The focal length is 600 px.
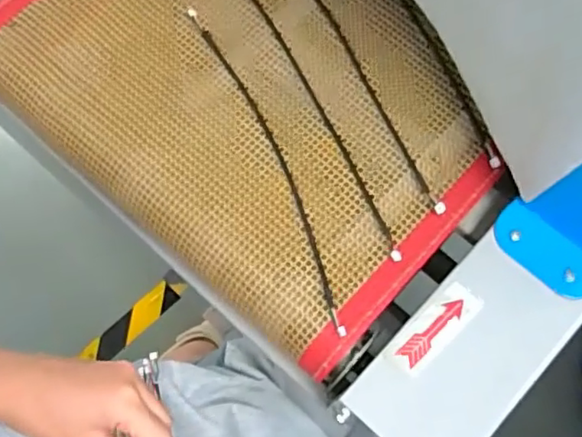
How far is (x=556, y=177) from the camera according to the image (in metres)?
0.38

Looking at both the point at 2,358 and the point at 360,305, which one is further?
the point at 360,305

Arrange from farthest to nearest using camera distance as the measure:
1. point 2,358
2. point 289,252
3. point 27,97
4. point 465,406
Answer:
point 27,97, point 289,252, point 465,406, point 2,358

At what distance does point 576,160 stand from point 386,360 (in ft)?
0.53

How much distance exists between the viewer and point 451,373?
15.21 inches

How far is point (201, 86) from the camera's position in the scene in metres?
0.48

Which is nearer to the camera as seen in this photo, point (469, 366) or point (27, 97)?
point (469, 366)

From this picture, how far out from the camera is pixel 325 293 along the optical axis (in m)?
0.42

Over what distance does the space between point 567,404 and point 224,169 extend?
0.84 metres

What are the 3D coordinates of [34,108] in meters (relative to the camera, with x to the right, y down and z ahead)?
(-0.206, -0.086, 0.483)

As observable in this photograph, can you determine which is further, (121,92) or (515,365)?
(121,92)

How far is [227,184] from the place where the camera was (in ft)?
1.48

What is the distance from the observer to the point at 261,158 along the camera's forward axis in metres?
0.46

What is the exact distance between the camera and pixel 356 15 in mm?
518

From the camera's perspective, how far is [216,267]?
432mm

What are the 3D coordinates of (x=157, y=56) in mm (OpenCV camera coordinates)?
(-108, -128, 497)

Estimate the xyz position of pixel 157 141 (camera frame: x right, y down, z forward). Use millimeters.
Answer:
(-104, -58, 470)

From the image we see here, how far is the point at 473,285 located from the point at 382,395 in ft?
0.32

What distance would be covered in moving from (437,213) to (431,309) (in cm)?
7.4

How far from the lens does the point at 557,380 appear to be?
1028 mm

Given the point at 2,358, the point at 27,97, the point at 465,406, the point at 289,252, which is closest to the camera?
the point at 2,358

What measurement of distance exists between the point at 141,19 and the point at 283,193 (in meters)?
0.19

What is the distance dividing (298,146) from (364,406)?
0.653 feet
